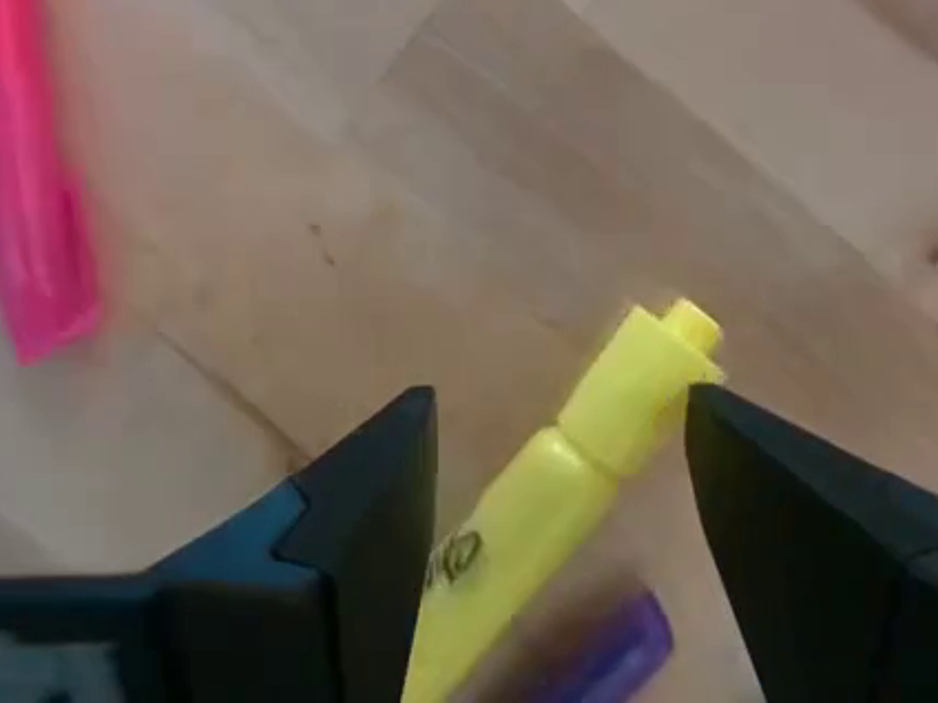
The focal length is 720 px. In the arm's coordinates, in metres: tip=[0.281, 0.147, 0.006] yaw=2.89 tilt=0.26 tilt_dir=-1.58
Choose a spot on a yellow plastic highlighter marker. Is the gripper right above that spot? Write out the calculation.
Yellow plastic highlighter marker: pixel (565, 469)
Where the gripper would land: (574, 402)
Gap right in the image ≈ -0.001 m
Gap up in the image ≈ -0.011 m
Image right, in the arm's axes = (cos(yaw), sin(yaw)) = (cos(2.89), sin(2.89)) = (-0.969, 0.249)
Image up, in the arm's axes = (-sin(yaw), cos(yaw)) = (-0.249, -0.969)
Move = gap right · image right + gap up · image up = -0.001 · (-0.969, 0.249) + (-0.011) · (-0.249, -0.969) = (0.004, 0.010) m
Target = tip + move = (0.281, 0.147) + (0.004, 0.010) = (0.285, 0.157) m
Distance to move = √(0.004² + 0.010²) = 0.011 m
Lined up (within 0.02 m)? 0.011 < 0.02, so yes
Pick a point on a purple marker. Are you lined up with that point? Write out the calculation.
Purple marker: pixel (605, 648)
Where the gripper would land: (574, 402)
Gap right in the image ≈ 0.006 m
Gap up in the image ≈ -0.048 m
Image right, in the arm's axes = (cos(yaw), sin(yaw)) = (cos(2.89), sin(2.89)) = (-0.969, 0.249)
Image up, in the arm's axes = (-sin(yaw), cos(yaw)) = (-0.249, -0.969)
Move = gap right · image right + gap up · image up = 0.006 · (-0.969, 0.249) + (-0.048) · (-0.249, -0.969) = (0.006, 0.048) m
Target = tip + move = (0.281, 0.147) + (0.006, 0.048) = (0.287, 0.195) m
Distance to move = √(0.006² + 0.048²) = 0.048 m
Lined up (within 0.02 m)? 0.048 ≥ 0.02, so no
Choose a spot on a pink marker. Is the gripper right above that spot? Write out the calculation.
Pink marker: pixel (18, 129)
Where the gripper would land: (574, 402)
Gap right in the image ≈ -0.092 m
Gap up in the image ≈ 0.046 m
Image right, in the arm's axes = (cos(yaw), sin(yaw)) = (cos(2.89), sin(2.89)) = (-0.969, 0.249)
Image up, in the arm's axes = (-sin(yaw), cos(yaw)) = (-0.249, -0.969)
Move = gap right · image right + gap up · image up = -0.092 · (-0.969, 0.249) + 0.046 · (-0.249, -0.969) = (0.078, -0.067) m
Target = tip + move = (0.281, 0.147) + (0.078, -0.067) = (0.359, 0.080) m
Distance to move = √(0.078² + (-0.067)²) = 0.103 m
Lined up (within 0.02 m)? 0.103 ≥ 0.02, so no
